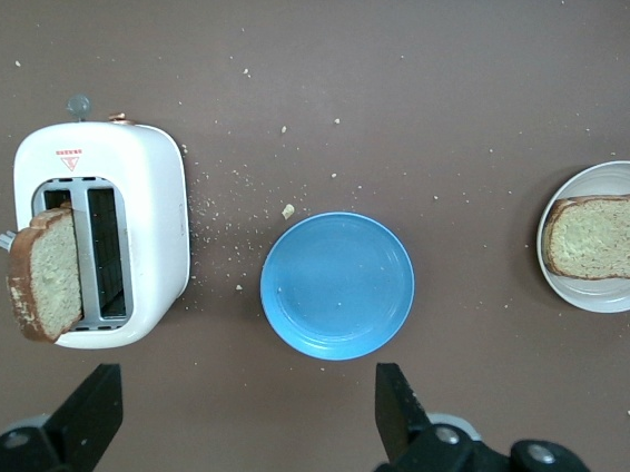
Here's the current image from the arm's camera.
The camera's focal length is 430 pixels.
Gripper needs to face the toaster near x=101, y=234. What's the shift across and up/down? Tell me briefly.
Approximately 16.6 cm to the left and 1.4 cm up.

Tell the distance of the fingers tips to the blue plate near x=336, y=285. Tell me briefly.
Distance is 42.0 cm.

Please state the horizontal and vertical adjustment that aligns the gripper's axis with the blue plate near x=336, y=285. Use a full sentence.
It's 8.8 cm to the right and 7.4 cm down in the gripper's frame.

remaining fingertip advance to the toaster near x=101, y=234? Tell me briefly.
Approx. 26.8 cm.

